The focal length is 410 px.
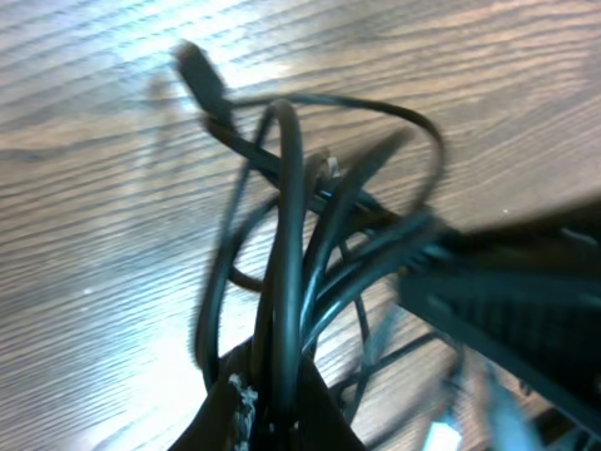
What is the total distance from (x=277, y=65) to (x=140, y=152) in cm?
8.4

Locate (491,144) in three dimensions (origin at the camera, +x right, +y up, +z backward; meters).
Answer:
(0.132, 0.056, -0.287)

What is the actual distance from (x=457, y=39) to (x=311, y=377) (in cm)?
24.7

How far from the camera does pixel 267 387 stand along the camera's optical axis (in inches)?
3.01

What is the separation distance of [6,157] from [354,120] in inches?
7.07

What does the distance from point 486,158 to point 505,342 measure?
0.200m

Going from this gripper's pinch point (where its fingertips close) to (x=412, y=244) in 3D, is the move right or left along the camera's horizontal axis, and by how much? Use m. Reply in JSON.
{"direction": "right", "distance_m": 0.038}

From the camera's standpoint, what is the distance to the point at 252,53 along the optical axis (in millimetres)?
208

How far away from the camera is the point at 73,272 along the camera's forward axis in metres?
0.200

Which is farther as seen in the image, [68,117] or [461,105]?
[461,105]

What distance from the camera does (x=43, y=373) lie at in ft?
0.679

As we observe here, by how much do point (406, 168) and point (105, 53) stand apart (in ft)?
0.599

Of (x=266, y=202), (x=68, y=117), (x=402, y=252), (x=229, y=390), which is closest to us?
(x=229, y=390)

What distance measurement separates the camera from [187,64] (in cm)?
19.7

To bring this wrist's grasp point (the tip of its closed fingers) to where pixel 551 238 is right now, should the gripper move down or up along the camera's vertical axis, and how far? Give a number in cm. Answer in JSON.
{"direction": "up", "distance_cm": 3.0}

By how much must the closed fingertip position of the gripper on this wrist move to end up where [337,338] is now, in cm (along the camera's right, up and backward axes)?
(3.1, -4.3, -18.4)

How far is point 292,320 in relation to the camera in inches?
3.11

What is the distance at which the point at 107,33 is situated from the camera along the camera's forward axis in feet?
0.590

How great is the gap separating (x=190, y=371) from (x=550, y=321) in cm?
19.6

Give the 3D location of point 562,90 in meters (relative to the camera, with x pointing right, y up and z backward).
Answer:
(0.188, 0.097, -0.301)

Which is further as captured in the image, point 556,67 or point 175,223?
point 556,67

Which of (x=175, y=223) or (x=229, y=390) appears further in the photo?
(x=175, y=223)

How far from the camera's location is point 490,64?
10.60 inches

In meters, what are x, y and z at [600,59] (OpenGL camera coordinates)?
(0.219, 0.121, -0.307)

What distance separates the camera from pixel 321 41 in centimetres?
22.1

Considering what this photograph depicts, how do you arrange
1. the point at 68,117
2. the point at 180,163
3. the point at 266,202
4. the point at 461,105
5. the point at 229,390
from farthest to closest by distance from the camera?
the point at 461,105 → the point at 266,202 → the point at 180,163 → the point at 68,117 → the point at 229,390

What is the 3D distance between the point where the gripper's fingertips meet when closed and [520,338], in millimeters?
72
